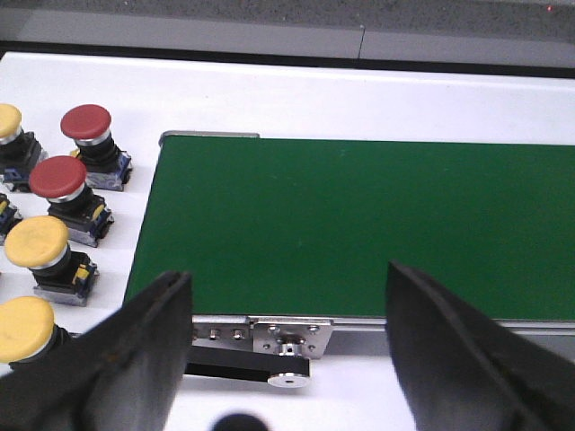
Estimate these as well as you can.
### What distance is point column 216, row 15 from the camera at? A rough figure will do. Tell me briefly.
Roughly 474 millimeters from the viewpoint.

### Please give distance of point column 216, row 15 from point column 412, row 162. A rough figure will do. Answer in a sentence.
It's about 274 millimeters.

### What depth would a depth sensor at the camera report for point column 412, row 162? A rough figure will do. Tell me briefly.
About 344 millimeters from the camera.

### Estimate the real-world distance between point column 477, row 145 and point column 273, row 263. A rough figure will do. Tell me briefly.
About 195 millimeters, straight-line.

